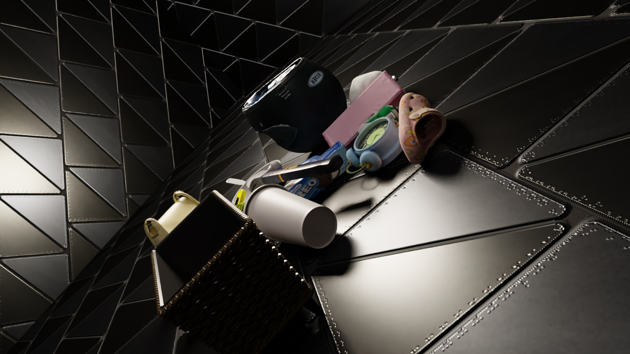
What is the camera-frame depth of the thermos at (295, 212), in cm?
94.3
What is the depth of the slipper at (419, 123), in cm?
88.4
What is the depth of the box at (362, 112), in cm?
114.2
